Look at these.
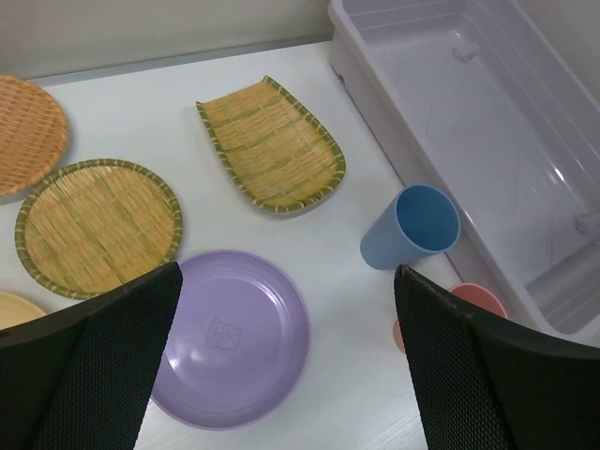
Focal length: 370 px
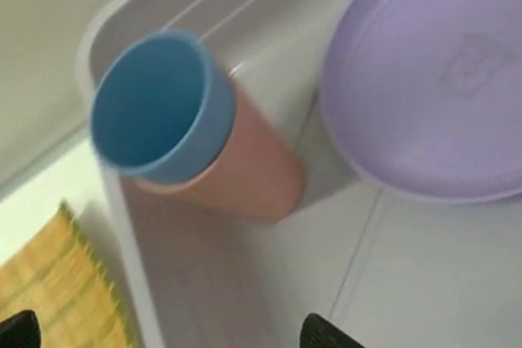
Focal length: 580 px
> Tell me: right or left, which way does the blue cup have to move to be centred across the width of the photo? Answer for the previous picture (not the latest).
Left.
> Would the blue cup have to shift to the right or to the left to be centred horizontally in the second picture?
Right.
